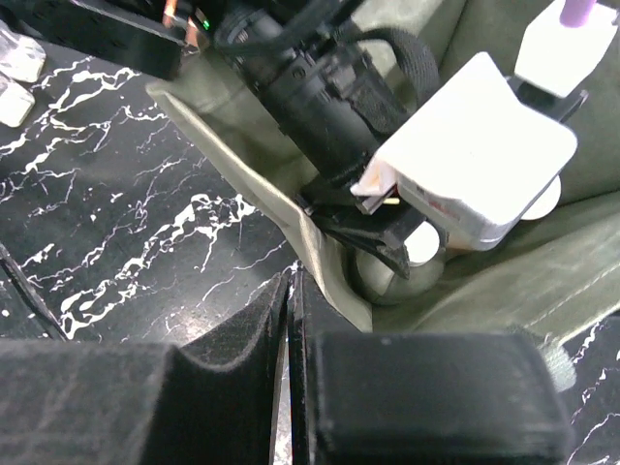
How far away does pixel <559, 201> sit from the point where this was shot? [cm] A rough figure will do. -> 34 cm
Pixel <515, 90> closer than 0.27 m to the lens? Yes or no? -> yes
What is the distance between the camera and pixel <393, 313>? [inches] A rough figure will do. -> 13 in
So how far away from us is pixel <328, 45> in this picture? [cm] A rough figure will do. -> 17 cm
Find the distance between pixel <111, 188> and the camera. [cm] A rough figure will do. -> 44 cm
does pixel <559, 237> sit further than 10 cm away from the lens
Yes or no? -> yes
